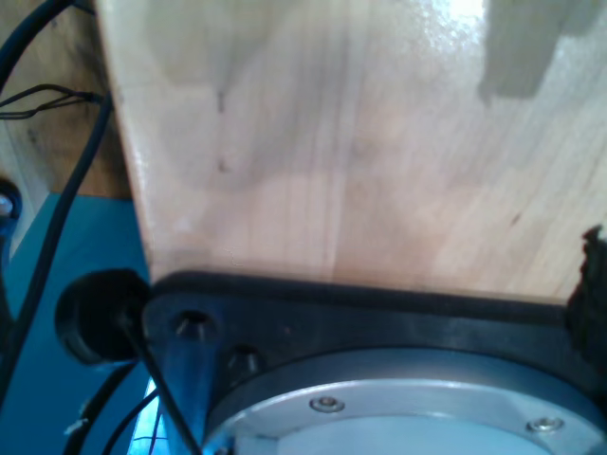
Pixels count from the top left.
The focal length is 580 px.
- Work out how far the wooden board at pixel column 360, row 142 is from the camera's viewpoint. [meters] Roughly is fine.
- approximately 0.11 m
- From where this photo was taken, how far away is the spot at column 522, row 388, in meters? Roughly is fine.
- approximately 0.13 m
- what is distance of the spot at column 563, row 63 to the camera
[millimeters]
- approximately 92 mm
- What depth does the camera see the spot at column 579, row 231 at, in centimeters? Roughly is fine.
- approximately 12 cm
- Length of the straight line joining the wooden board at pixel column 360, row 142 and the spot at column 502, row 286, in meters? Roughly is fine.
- approximately 0.05 m
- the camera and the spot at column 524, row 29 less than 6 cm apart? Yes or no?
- no
